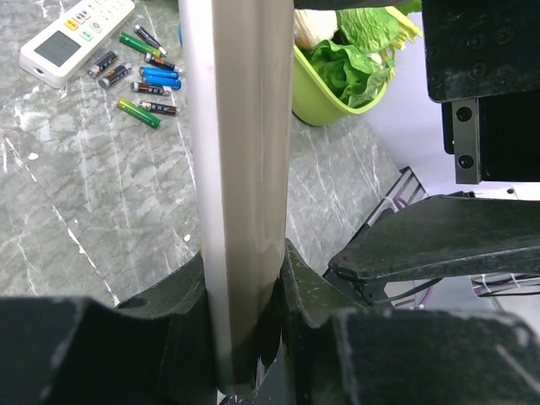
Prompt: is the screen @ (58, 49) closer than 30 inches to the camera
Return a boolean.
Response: true

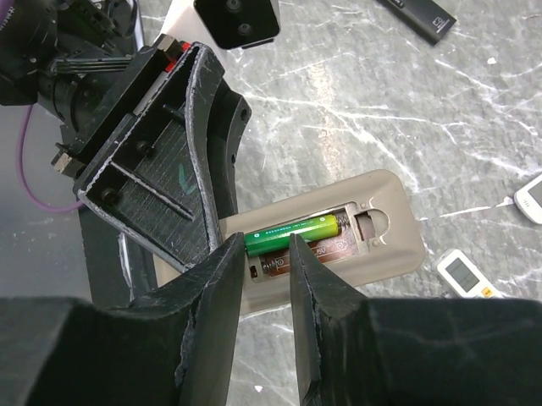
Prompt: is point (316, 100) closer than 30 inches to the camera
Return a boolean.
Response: true

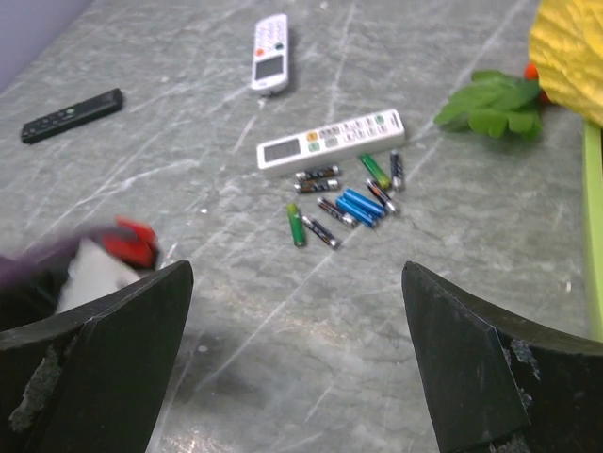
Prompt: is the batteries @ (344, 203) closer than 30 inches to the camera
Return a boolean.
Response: true

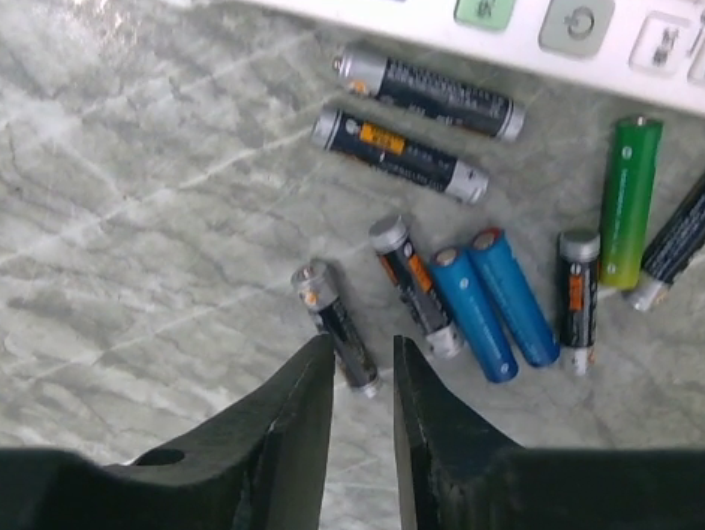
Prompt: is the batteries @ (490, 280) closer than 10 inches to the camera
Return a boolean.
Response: true

